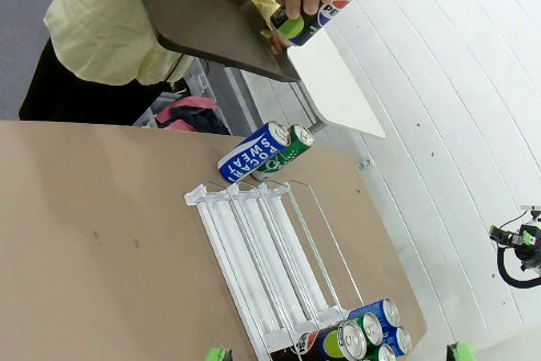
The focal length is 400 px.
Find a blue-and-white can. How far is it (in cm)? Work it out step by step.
Pixel: (384, 308)
Opposite edges: (363, 306), (398, 322)
Size in pixels = sqrt((398 - 363)**2 + (322 - 306)**2) = 38 px
Real size ~ 6.5 cm
Distance from the camera = focal length * real size / size in pixels = 400 * 6.5 / 38 = 68.4 cm
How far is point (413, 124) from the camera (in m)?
1.929
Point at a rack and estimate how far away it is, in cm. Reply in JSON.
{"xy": [257, 226], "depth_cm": 68.8}
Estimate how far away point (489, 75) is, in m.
1.652
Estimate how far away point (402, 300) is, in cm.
102.4
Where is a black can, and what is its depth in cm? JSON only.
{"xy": [336, 346], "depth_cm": 49.2}
